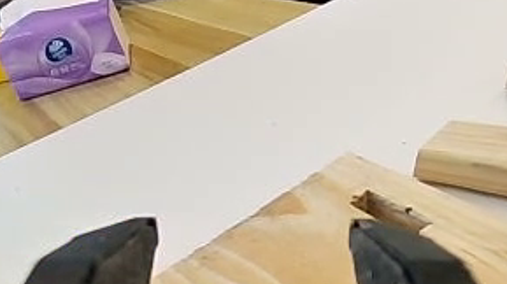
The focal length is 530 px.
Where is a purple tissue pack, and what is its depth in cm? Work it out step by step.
Position in the image: (53, 49)
Edge pixels: (1, 64), (123, 28)
Size in the image = sqrt((123 - 1)^2 + (64 - 28)^2) = 127 px
True size ≈ 12.4 cm
Distance from the camera = focal length * true size / size in the image = 530 * 12.4 / 127 = 51.7 cm
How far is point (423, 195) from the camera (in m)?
0.239
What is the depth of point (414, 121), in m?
0.318
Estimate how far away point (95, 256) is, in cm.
7.6
